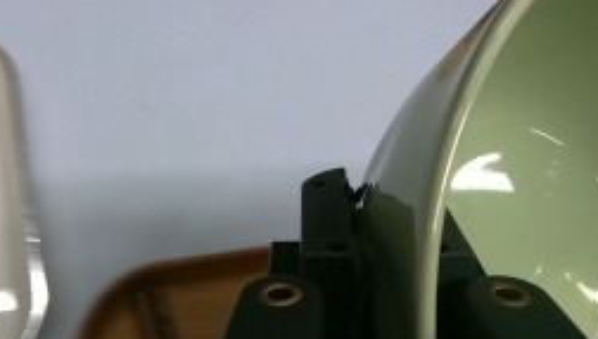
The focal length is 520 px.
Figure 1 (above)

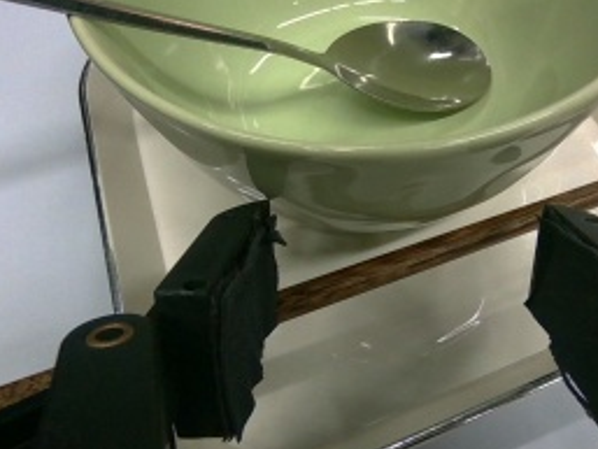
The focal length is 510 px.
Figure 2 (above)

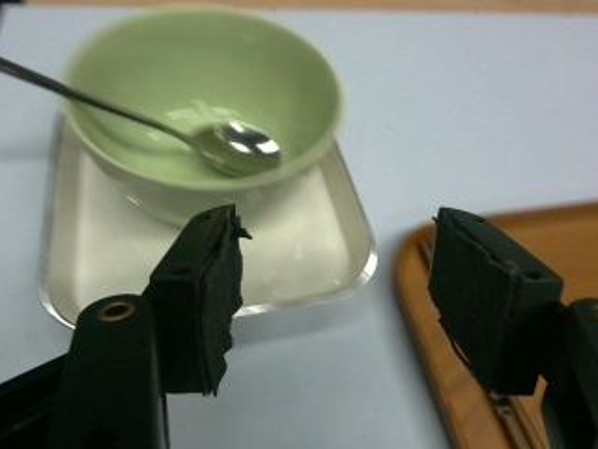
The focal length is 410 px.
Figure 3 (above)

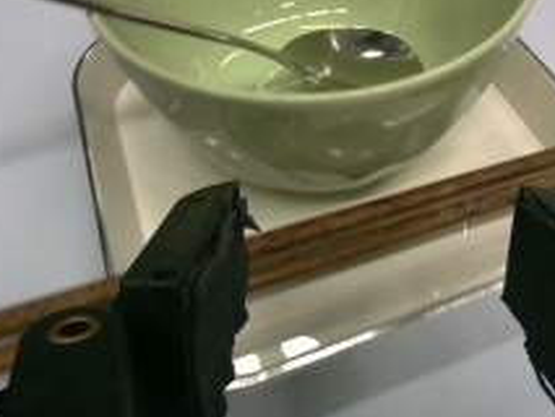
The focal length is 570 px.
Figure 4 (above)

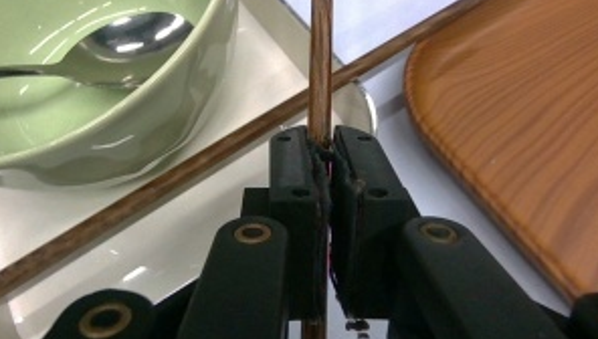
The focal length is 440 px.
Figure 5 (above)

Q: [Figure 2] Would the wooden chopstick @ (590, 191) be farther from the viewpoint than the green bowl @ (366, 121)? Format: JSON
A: {"estimate": false}
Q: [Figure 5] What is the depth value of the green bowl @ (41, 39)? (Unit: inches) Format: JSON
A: {"estimate_in": 6.7}
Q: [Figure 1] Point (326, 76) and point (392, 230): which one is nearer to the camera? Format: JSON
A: {"estimate": "point (392, 230)"}
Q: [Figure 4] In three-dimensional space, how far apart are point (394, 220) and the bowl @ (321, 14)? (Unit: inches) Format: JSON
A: {"estimate_in": 3.9}
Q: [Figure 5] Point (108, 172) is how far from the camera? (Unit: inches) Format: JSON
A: {"estimate_in": 4.8}
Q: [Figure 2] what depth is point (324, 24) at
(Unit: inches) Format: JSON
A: {"estimate_in": 6.3}
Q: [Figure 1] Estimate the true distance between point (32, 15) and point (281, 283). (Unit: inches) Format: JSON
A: {"estimate_in": 9.1}
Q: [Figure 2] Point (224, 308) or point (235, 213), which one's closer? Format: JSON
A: {"estimate": "point (224, 308)"}
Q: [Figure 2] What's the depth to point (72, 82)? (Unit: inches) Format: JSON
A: {"estimate_in": 7.3}
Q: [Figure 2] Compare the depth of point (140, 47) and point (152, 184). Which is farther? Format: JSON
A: {"estimate": "point (152, 184)"}
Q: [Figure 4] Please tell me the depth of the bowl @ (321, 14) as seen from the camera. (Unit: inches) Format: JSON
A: {"estimate_in": 8.3}
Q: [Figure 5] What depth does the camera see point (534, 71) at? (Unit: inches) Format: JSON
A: {"estimate_in": 6.3}
